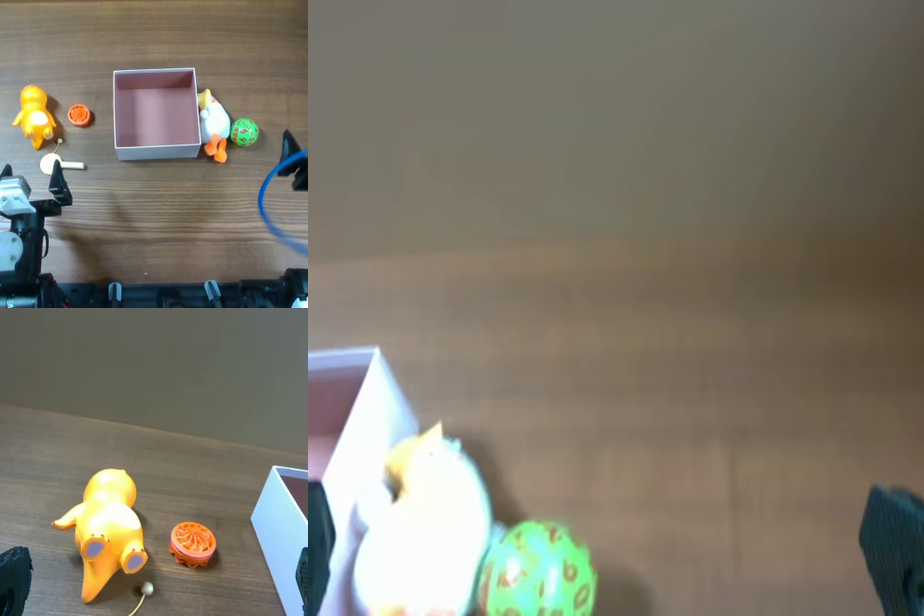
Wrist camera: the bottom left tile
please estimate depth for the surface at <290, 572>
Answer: About 10.5 in.
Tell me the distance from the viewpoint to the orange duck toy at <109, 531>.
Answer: About 9.6 in.
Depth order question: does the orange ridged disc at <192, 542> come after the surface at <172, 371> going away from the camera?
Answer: Nope.
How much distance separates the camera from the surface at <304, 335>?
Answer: About 20.0 in.
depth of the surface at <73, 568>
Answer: About 11.2 in.
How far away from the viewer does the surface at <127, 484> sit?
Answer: About 12.8 in.
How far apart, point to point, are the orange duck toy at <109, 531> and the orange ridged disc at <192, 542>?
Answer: About 4.3 in.
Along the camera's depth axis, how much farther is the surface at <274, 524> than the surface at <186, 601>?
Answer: About 1.8 in.
